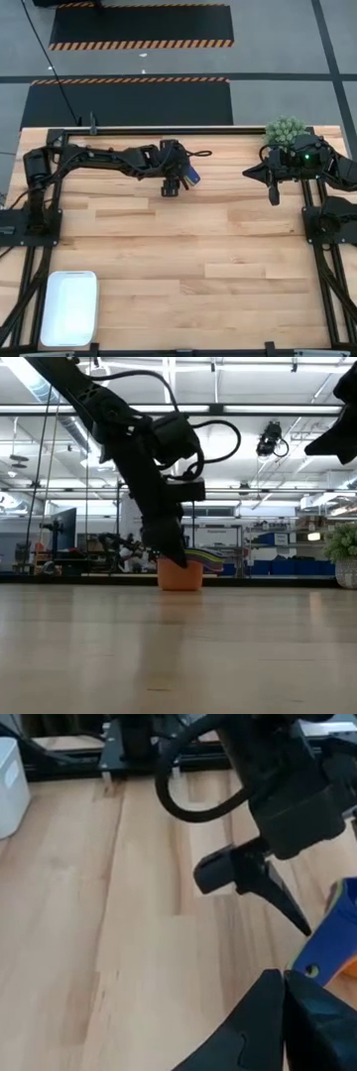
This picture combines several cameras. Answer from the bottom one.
Less than 400 millimetres between the lens and the point at 200,790?
a) No
b) Yes
=> a)
What's the camera depth reading for the point at 202,903?
a) 450 millimetres
b) 210 millimetres
c) 98 millimetres
=> a)
how far away is the point at 348,1057 from the point at 200,790
a) 1167 millimetres
b) 318 millimetres
c) 609 millimetres
d) 2237 millimetres
=> c)
Give me the depth of the point at 260,729.
a) 616 millimetres
b) 186 millimetres
c) 414 millimetres
d) 278 millimetres
=> d)
Please compute the straight-line distance between the point at 216,969 and the point at 202,903.
a) 166 millimetres
b) 90 millimetres
=> b)
For the point at 247,856 and the point at 218,794, whose distance to the camera is larger?
a) the point at 247,856
b) the point at 218,794
=> b)
